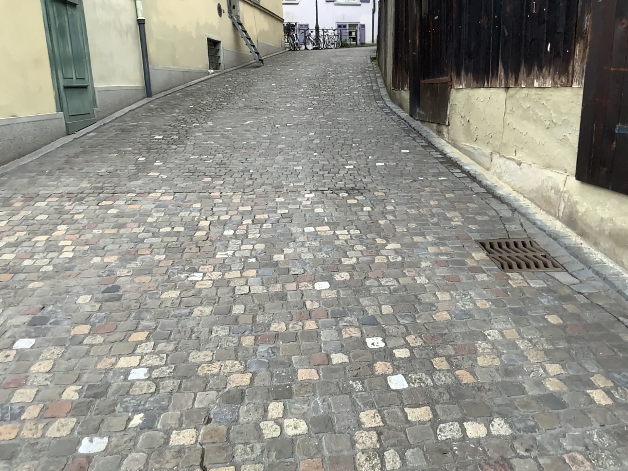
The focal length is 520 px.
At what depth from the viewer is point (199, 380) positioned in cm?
227

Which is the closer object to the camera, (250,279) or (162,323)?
(162,323)

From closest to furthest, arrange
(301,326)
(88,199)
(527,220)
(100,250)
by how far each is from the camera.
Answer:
1. (301,326)
2. (100,250)
3. (527,220)
4. (88,199)

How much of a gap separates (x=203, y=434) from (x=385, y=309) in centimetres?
120

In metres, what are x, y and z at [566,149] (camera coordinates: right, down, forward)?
(1.78, -0.59, 3.60)

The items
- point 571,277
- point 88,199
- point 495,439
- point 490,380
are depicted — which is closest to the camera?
point 495,439

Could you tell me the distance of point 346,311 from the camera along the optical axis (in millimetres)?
2779

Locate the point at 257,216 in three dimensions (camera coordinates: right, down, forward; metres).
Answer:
(-0.40, -0.16, 4.11)

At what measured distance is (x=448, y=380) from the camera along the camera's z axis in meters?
2.21

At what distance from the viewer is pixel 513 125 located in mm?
4457

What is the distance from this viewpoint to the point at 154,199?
14.9 ft

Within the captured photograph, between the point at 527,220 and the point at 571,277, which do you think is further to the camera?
the point at 527,220

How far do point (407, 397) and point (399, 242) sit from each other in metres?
1.62

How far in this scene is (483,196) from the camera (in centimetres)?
454

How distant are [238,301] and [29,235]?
189 cm

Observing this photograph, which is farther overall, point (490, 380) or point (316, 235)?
point (316, 235)

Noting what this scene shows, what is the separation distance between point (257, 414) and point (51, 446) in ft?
2.48

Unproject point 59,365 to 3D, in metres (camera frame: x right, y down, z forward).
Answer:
(-1.13, 0.59, 2.37)

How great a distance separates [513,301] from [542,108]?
5.95 feet

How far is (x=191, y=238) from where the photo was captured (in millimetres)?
3742

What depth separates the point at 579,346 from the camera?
2.43 meters

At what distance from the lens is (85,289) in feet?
9.98

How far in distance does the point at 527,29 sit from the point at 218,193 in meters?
2.84
